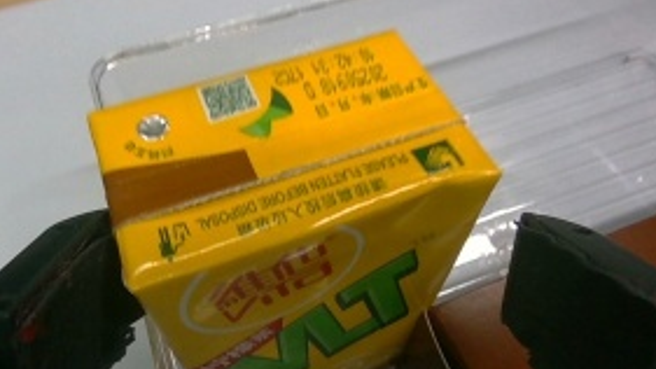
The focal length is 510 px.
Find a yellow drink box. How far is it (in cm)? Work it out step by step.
Location: (299, 171)
Endpoints: (125, 273), (497, 172)
Size in the image = sqrt((497 - 125)**2 + (273 - 172)**2) = 385 px
Physical size ~ 6.2 cm
Distance = focal length * physical size / size in the image = 510 * 6.2 / 385 = 8.2 cm
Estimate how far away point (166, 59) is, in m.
0.28
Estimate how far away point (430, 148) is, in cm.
8.5
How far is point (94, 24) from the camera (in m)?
0.30
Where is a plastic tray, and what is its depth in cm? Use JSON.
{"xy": [587, 43], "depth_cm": 26.1}
